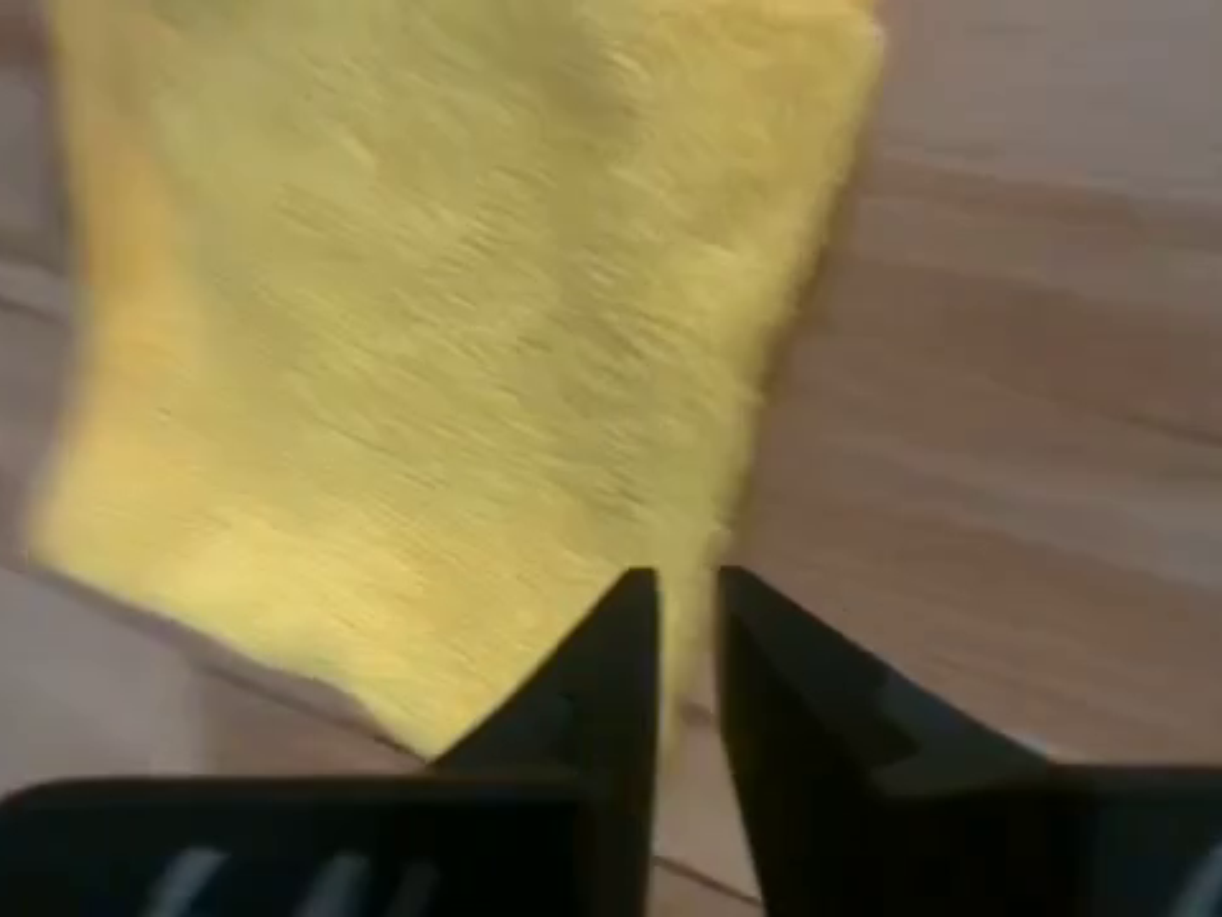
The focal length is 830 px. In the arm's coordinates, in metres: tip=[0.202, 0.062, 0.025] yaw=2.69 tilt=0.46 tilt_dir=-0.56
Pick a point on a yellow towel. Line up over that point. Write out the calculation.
Yellow towel: at (454, 207)
Where the gripper would land: (773, 508)
Offset right in the picture ≈ -0.062 m
Offset up in the picture ≈ 0.050 m
Picture right, in the arm's axes = (cos(yaw), sin(yaw)) = (cos(2.69), sin(2.69)) = (-0.900, 0.436)
Picture up, in the arm's axes = (-sin(yaw), cos(yaw)) = (-0.436, -0.900)
Move = offset right × picture right + offset up × picture up = -0.062 × (-0.900, 0.436) + 0.050 × (-0.436, -0.900) = (0.034, -0.072) m
Goal = tip + move = (0.202, 0.062) + (0.034, -0.072) = (0.236, -0.010) m
Length of the move = √(0.034² + (-0.072)²) = 0.080 m
Already lined up (within 0.02 m)? 0.080 ≥ 0.02, so no
